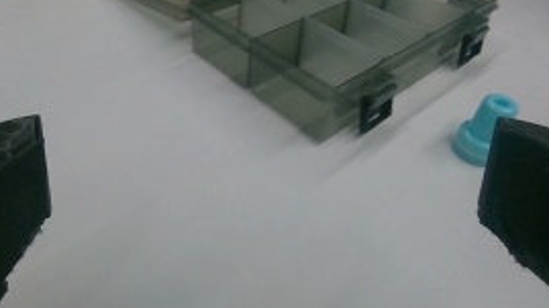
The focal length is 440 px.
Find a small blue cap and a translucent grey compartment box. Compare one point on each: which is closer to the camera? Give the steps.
Small blue cap: at (472, 141), depth ≈ 24.8 cm
Translucent grey compartment box: at (292, 37), depth ≈ 29.4 cm
Comparison: 24.8 < 29.4
Closer to the camera: small blue cap
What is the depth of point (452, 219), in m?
0.225
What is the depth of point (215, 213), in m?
0.222
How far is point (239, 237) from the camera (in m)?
0.211
